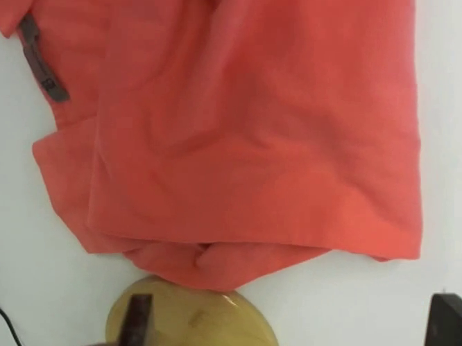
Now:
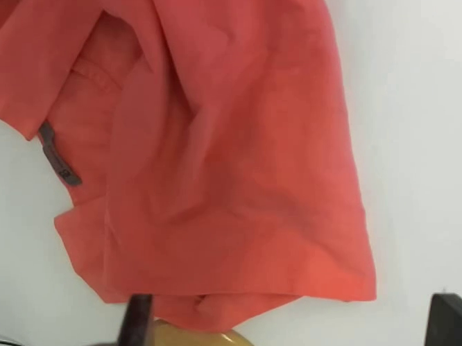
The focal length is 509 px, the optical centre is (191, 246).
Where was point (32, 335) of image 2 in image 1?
out of view
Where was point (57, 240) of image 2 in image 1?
[35, 171]
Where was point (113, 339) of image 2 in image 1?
[94, 297]
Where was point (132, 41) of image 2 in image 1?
out of view
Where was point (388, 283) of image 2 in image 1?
[434, 241]
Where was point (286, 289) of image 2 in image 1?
[311, 240]
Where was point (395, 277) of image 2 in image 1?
[444, 233]
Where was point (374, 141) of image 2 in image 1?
[441, 54]
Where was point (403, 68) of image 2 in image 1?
out of view
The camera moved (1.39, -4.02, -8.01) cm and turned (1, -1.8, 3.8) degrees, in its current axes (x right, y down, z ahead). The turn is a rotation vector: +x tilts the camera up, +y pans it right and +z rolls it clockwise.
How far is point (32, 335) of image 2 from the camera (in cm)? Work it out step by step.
In image 1: out of view, so can't triangulate
Depth by eye ~ 59.4 cm
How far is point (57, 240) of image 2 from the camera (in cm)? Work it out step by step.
In image 1: (35, 171)
Lens distortion: small
Without the rotation = (35, 171) rotated by (-1, 1.8, -3.8) degrees = (48, 191)
Shift in y = 191 - 240 = -49 px
Pixels from centre = 191 - 246 = -55 px
Depth = (focal length * move down - pixels from centre * move ahead) / shift = (509 * (-4.02) - (-55) * (-8.01)) / (-49) = (-2046.18 - 440.55) / (-49) = -2486.73 / (-49) = 50.7 cm
